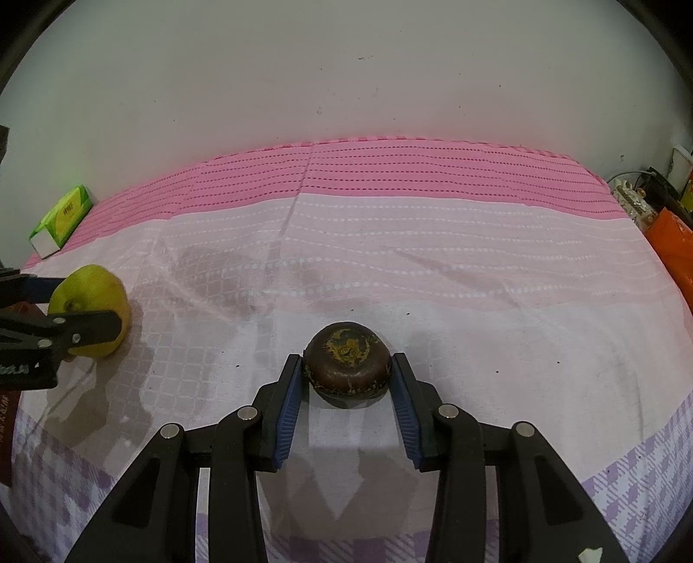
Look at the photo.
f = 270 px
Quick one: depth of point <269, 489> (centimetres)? ~8.8 centimetres
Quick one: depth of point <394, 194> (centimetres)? ~22.6 centimetres
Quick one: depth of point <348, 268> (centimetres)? ~15.9 centimetres
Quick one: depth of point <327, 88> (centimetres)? ~26.3 centimetres
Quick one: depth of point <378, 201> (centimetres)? ~21.9 centimetres
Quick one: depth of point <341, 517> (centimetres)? ~8.0 centimetres
